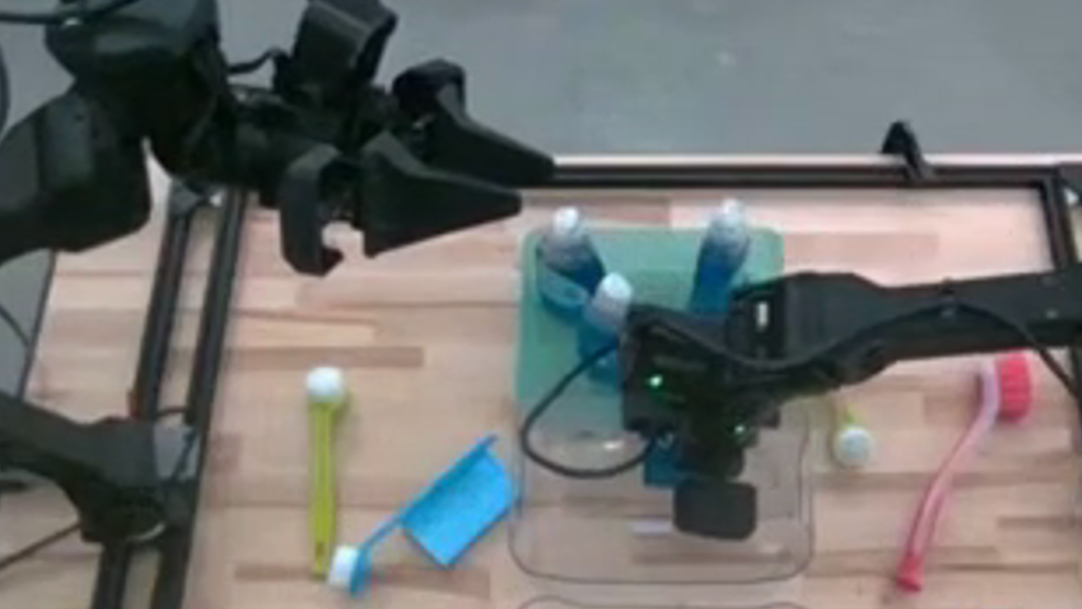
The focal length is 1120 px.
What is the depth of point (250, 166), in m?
0.575
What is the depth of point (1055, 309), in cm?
67.5
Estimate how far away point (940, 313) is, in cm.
70.2
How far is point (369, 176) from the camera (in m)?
0.526
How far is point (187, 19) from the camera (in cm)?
51.9
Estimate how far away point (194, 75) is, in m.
0.535
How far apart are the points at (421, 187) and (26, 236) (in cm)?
22.7
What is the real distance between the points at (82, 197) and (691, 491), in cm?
47.0
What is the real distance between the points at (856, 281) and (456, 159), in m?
0.278
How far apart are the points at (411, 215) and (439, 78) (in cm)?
10.9
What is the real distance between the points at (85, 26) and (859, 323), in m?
0.468
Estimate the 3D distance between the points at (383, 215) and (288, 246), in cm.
5.5
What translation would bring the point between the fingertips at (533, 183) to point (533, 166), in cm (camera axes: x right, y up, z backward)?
-0.2, 1.2, -2.2
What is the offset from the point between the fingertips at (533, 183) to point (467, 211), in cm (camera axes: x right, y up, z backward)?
-3.1, -1.7, 2.3
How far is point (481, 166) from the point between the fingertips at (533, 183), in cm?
4.7
